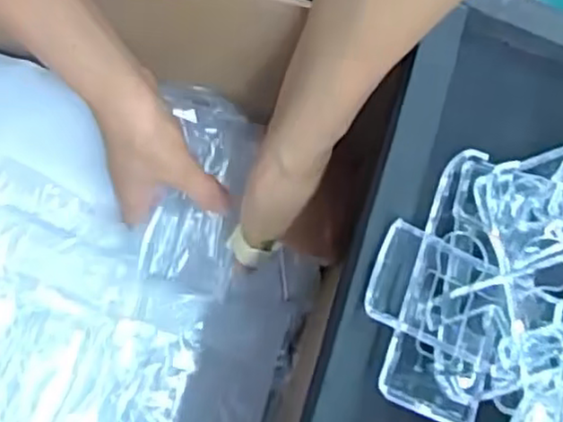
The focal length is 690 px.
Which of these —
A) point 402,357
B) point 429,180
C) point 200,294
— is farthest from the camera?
point 200,294

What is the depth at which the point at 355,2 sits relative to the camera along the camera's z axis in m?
0.28

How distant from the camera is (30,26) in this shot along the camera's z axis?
0.32 metres

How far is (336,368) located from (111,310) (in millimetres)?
236

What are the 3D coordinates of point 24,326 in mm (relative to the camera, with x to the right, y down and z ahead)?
(-181, 82, 473)

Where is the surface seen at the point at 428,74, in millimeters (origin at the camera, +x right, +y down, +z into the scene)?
(67, -63, 330)

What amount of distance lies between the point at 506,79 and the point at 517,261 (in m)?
0.09

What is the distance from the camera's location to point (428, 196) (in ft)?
1.03

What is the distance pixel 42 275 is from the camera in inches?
18.88

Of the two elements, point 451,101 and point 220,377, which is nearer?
point 451,101

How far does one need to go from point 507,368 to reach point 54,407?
1.019 ft

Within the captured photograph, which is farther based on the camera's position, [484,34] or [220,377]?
[220,377]

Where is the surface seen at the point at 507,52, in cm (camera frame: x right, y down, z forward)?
(10.9, -7.8, 35.3)

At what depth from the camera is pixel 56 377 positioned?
47.2 centimetres

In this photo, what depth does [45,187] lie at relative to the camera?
0.49m

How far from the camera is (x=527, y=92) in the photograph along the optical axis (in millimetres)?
354

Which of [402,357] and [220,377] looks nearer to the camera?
[402,357]

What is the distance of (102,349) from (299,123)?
23.9cm

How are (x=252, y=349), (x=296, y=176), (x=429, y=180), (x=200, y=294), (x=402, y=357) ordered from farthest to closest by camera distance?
(x=252, y=349) → (x=200, y=294) → (x=296, y=176) → (x=429, y=180) → (x=402, y=357)

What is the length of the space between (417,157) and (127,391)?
0.28 meters

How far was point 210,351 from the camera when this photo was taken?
496mm

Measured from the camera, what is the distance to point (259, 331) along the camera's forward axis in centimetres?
51.8

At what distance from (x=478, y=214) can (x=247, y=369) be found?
25.3 cm
